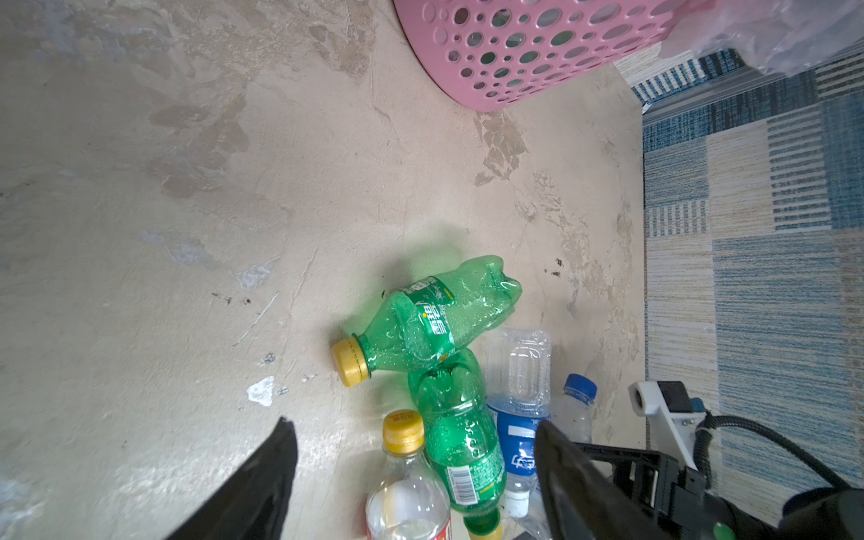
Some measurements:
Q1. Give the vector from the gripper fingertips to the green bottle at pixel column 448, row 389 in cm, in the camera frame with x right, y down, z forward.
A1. 2.6, 3.9, 13.3

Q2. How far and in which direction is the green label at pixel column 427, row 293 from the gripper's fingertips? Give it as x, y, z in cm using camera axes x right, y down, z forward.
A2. 1.0, -2.9, 13.0

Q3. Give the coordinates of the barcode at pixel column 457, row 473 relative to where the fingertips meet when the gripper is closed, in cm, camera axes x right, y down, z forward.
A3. 3.3, 9.9, 13.4

